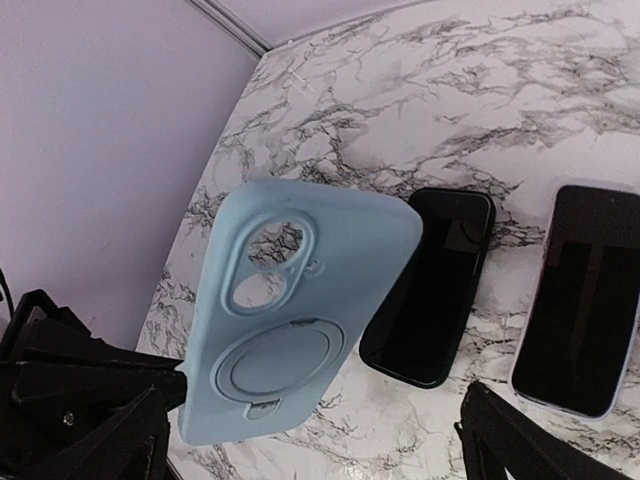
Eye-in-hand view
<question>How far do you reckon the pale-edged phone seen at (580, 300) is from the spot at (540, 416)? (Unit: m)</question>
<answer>0.078 m</answer>
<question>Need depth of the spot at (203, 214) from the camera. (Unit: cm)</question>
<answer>53.2 cm</answer>
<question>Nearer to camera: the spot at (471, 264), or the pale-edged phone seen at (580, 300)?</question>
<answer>the pale-edged phone seen at (580, 300)</answer>
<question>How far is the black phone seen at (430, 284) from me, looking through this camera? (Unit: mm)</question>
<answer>243 mm</answer>
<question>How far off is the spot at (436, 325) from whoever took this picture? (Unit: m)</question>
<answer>0.229 m</answer>
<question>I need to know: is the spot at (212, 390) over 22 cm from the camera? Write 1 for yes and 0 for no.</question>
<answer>0</answer>
